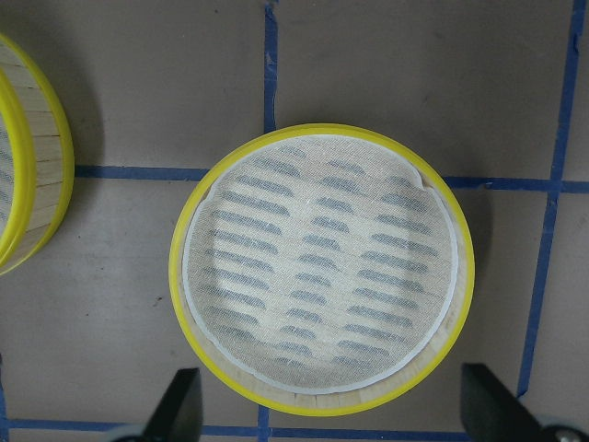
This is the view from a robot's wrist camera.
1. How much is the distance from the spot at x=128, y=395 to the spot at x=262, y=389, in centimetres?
~13.9 centimetres
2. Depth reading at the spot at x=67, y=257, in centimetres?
It's 36.4 centimetres away.
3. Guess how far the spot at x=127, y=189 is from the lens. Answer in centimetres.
Maybe 35.3 centimetres.
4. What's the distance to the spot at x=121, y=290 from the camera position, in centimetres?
Around 37.0 centimetres.
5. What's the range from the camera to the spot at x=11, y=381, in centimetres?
38.7 centimetres or so.
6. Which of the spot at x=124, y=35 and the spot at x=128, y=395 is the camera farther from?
Farther: the spot at x=128, y=395
